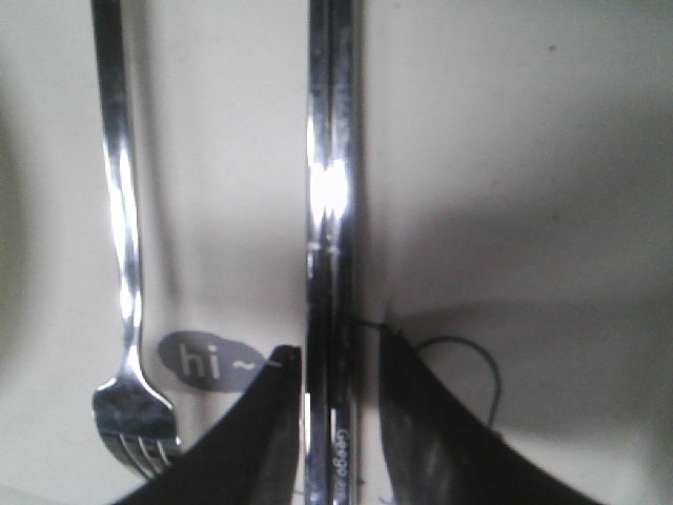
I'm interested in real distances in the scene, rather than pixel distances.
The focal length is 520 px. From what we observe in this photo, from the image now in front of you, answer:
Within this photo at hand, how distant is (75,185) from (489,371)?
4.41 inches

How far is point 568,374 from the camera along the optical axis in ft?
0.388

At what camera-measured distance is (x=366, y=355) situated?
0.423 ft

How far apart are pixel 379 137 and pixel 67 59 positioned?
0.247 ft

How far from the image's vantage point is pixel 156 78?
11.9 centimetres

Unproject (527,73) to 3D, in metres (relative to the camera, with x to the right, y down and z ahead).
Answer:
(0.038, -0.032, 0.101)

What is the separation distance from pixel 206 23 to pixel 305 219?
0.047 m

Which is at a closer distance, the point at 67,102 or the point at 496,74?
the point at 496,74

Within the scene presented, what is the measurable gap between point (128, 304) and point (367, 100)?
80 mm

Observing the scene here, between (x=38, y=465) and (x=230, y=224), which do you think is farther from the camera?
(x=38, y=465)

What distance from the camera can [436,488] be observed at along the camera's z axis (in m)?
0.070

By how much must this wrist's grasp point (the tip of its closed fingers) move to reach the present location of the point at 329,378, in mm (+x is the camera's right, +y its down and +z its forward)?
(-4, 2, 12)

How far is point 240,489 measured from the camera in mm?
65

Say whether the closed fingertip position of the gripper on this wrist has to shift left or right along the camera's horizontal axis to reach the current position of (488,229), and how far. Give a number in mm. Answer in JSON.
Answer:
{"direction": "right", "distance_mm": 31}

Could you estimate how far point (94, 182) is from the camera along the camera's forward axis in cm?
13.1

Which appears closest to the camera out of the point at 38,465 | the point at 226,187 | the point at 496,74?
the point at 496,74

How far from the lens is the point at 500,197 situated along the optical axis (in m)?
0.110

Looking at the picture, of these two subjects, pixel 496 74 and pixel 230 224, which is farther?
pixel 230 224

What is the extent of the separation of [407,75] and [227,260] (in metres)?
0.061

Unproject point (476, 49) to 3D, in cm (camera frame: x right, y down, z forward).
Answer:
(2.8, -3.7, 10.2)

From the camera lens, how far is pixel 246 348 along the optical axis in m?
0.137

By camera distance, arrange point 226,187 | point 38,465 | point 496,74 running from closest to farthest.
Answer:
point 496,74 < point 226,187 < point 38,465

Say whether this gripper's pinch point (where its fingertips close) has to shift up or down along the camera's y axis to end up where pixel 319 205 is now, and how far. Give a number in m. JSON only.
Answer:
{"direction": "up", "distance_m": 0.040}

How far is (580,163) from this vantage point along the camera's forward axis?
104mm

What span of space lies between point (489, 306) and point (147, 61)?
95 mm

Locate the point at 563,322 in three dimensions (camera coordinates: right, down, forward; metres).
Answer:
(0.051, 0.018, 0.115)

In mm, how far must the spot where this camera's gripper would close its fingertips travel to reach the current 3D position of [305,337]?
19
